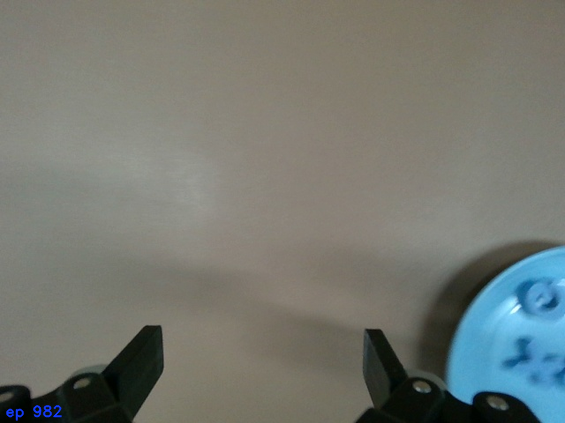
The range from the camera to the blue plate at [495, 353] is two hundred sixty-two millimetres.
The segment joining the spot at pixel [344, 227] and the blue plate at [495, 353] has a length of one hundred fifty-one millimetres.
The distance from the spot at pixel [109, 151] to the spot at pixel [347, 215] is one hundred ninety-nine millimetres.
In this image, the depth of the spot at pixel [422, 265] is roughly two hundred seventy millimetres.
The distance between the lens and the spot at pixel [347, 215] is two hundred seventy-two millimetres.
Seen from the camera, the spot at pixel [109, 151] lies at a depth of two hundred seventy-five millimetres.
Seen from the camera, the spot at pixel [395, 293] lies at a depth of two hundred seventy millimetres.
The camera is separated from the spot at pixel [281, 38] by two hundred seventy-seven millimetres.
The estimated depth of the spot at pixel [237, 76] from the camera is two hundred seventy-six millimetres.
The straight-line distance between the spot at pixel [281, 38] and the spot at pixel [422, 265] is two hundred sixteen millimetres.
